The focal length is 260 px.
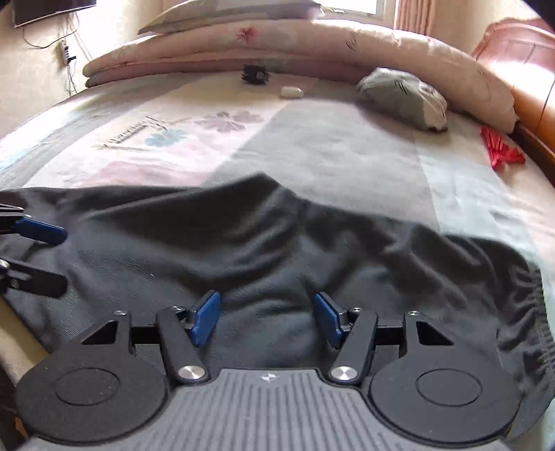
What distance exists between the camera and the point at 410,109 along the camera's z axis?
15.43 inches

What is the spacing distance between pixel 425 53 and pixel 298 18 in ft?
1.403

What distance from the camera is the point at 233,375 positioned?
54 millimetres

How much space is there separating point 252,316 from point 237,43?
0.840 meters

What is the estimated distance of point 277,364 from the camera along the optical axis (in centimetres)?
12.9

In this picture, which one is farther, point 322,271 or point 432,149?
point 432,149

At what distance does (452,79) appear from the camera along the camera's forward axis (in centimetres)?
49.2

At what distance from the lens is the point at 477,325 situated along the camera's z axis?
0.130 meters

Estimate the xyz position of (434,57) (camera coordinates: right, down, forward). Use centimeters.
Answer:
(48.4, -52.8, 49.7)

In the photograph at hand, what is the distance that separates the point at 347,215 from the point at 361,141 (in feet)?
0.666

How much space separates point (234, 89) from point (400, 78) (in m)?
0.384

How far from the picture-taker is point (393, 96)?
0.401m

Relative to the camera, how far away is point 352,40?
540 millimetres

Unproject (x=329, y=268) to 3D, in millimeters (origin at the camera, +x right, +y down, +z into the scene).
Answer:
(42, 21, 174)

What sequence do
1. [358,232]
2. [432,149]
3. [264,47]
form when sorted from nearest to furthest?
[358,232] → [432,149] → [264,47]

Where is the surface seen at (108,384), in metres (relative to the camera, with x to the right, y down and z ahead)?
(-0.037, 0.033, 0.044)

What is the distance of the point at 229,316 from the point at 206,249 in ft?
0.186

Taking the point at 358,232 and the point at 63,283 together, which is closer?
the point at 63,283

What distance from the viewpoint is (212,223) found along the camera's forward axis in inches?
7.80

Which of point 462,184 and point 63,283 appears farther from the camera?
point 462,184

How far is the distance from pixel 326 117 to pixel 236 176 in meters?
0.240

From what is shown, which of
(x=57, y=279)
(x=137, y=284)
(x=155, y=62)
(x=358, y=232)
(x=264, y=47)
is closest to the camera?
(x=57, y=279)

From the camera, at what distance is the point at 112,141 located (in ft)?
1.172
